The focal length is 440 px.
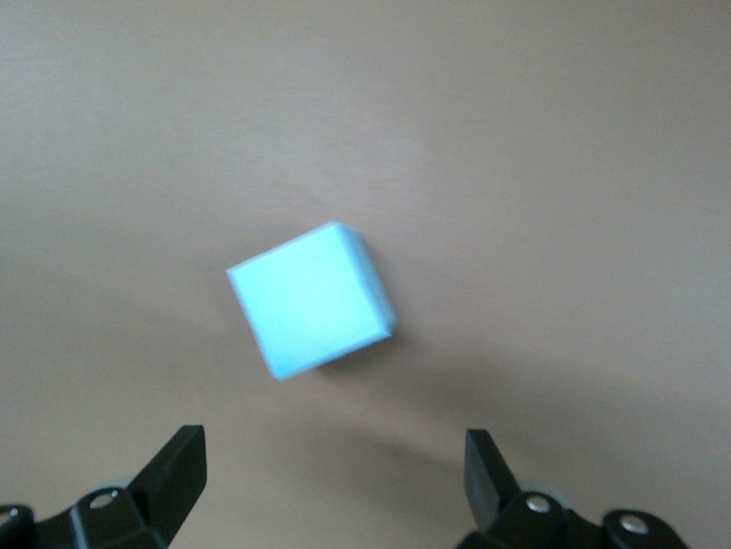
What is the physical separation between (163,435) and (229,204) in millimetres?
158

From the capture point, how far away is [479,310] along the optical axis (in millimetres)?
267

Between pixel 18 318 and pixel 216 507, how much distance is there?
0.610ft

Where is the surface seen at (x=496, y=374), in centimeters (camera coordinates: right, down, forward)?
(7.7, 5.9, 26.7)

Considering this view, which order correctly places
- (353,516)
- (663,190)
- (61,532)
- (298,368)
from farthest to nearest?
(353,516) > (663,190) > (298,368) > (61,532)

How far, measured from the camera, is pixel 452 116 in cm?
26.7

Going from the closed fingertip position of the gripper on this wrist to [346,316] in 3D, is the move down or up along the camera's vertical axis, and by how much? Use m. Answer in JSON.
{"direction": "up", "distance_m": 0.041}

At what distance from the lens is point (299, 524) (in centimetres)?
28.1

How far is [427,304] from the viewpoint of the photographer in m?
0.270

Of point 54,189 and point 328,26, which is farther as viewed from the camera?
point 54,189

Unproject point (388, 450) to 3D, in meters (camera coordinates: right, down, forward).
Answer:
(0.013, 0.108, 0.274)

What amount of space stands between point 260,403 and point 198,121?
185 mm

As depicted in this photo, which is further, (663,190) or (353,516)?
(353,516)

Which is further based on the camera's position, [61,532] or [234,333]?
[234,333]

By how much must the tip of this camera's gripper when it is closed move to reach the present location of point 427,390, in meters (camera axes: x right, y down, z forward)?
(0.047, 0.010, 0.107)

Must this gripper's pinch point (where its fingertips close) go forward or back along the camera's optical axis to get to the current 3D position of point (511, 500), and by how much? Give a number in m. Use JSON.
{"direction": "back", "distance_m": 0.055}

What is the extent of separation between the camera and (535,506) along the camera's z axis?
0.103 m

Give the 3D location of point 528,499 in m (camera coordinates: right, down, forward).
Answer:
(0.039, 0.054, 0.106)

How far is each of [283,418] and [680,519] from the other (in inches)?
9.58

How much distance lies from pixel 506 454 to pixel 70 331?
0.969 ft

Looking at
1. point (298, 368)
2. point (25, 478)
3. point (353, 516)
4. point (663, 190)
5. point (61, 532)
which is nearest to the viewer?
point (61, 532)

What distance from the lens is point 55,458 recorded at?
29.8 centimetres

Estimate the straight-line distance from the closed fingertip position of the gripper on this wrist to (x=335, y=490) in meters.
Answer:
0.137

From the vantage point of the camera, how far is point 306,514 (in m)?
0.280

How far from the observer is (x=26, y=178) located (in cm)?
29.7

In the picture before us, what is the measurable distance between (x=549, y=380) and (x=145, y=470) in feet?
0.729

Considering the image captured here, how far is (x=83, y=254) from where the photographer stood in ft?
0.964
